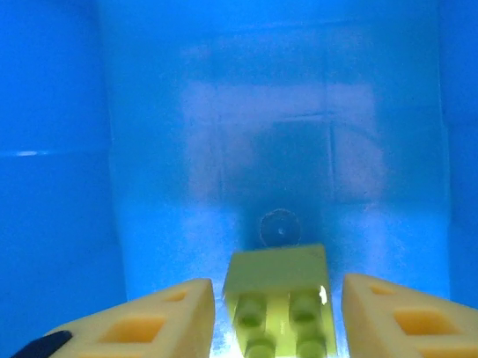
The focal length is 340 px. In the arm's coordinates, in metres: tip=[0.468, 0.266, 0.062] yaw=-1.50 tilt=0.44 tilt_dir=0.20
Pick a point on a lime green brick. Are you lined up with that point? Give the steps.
Lime green brick: at (282, 302)
Where the gripper would land: (278, 287)
Error right in the image ≈ 0.001 m
Error up in the image ≈ -0.003 m
Image right, in the arm's axes = (cos(yaw), sin(yaw)) = (cos(-1.50), sin(-1.50)) = (0.071, -0.997)
Image up, in the arm's axes = (-sin(yaw), cos(yaw)) = (0.997, 0.071)
Move = error right × image right + error up × image up = 0.001 × (0.071, -0.997) + (-0.003) × (0.997, 0.071) = (-0.003, -0.001) m
Goal = tip + move = (0.468, 0.266) + (-0.003, -0.001) = (0.465, 0.265) m
Distance to move = √((-0.003)² + (-0.001)²) = 0.003 m
Lined up (within 0.02 m)? 0.003 < 0.02, so yes
